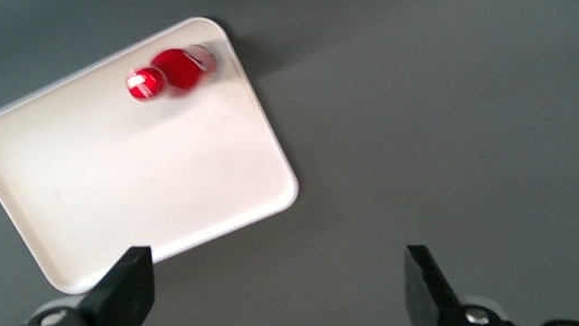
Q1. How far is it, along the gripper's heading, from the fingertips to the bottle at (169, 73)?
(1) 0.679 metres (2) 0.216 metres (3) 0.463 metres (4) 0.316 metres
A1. 4

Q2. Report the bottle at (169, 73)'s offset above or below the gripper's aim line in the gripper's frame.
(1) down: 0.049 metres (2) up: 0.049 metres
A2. 2

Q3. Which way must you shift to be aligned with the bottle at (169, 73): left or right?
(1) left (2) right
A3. 1

